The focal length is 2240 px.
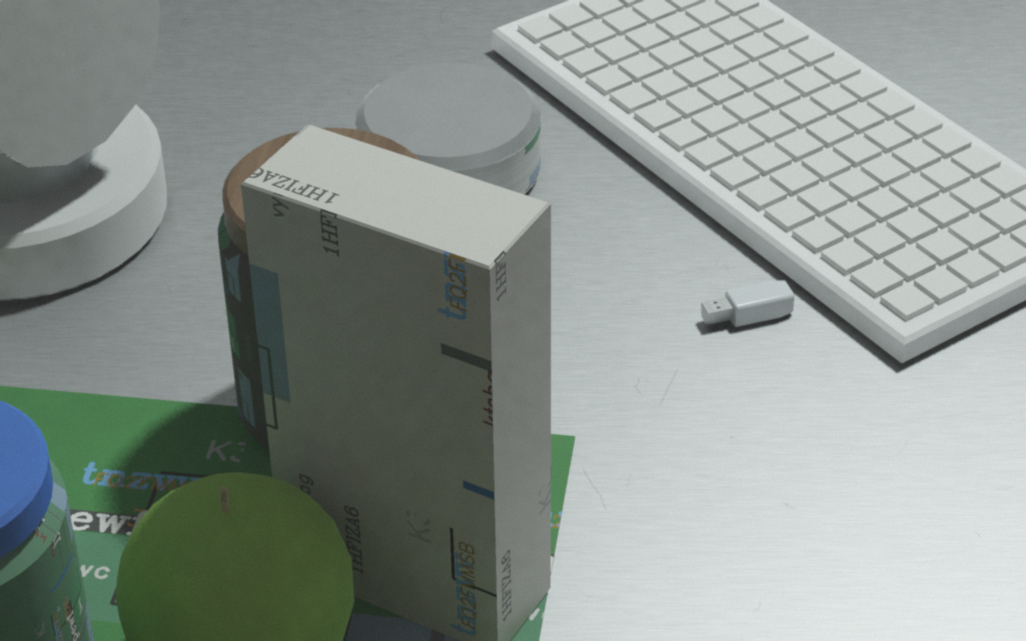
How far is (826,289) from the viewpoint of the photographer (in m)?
0.96

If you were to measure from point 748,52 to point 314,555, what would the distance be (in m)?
0.43

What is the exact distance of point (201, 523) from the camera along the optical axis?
2.492 feet

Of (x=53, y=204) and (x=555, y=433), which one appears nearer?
(x=555, y=433)

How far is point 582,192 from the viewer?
103.5 cm

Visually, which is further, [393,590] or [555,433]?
[555,433]

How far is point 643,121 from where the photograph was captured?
1.05 metres

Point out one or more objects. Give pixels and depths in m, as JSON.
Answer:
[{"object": "keyboard", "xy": [796, 155], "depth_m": 1.026}, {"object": "plug", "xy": [750, 304], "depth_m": 0.952}]

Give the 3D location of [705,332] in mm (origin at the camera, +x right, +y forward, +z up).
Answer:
(82, 956, -5)

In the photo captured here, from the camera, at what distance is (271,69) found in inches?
44.02

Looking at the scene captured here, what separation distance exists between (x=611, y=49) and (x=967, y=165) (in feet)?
0.61

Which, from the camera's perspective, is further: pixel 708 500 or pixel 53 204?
pixel 53 204

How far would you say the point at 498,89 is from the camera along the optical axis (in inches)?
40.90

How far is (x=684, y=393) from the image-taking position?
0.93 m

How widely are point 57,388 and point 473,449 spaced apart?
0.25m

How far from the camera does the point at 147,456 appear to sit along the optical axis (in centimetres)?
89.7

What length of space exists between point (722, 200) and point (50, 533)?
416 millimetres

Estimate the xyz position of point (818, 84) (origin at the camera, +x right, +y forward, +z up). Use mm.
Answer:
(146, 1072, 113)
